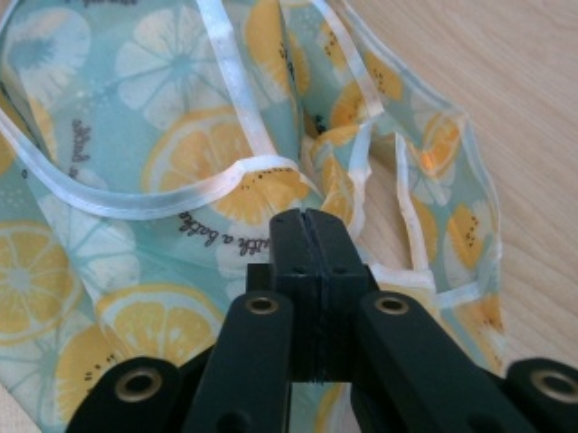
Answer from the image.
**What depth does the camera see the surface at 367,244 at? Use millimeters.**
198 millimeters

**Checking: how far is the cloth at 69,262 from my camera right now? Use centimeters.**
15.5 centimeters

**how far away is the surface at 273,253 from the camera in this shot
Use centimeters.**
8.8 centimeters

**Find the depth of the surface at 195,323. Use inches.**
4.7 inches

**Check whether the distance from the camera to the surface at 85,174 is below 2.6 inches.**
no

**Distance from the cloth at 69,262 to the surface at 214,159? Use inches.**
2.9 inches

